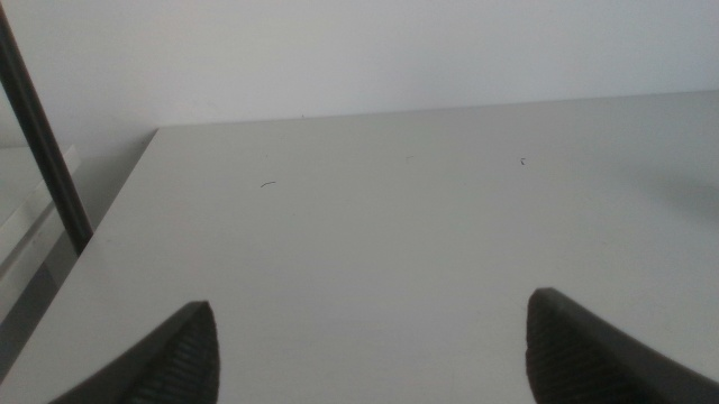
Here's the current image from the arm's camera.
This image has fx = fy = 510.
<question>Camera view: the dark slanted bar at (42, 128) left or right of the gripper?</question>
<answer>left</answer>
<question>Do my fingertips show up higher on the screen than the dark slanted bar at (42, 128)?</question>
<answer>no</answer>
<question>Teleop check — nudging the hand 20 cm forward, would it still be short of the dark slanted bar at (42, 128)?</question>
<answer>yes</answer>
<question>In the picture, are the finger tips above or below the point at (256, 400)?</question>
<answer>above</answer>
